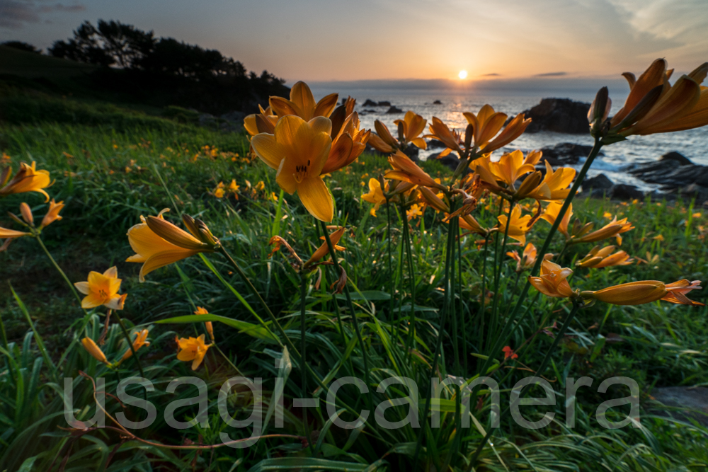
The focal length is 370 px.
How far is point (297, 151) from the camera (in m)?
0.415
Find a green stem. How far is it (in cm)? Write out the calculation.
Position in the image: (438, 344)
Opposite edges: (415, 465), (451, 209)
Apparent span = √((451 − 415)² + (465 − 209)²) = 259 px
Real span ≈ 38.0 cm
Distance = focal length × real span ÷ apparent span = 370 × 38.0 ÷ 259 = 54.3 cm
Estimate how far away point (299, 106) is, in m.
0.447
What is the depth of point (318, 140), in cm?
40.0
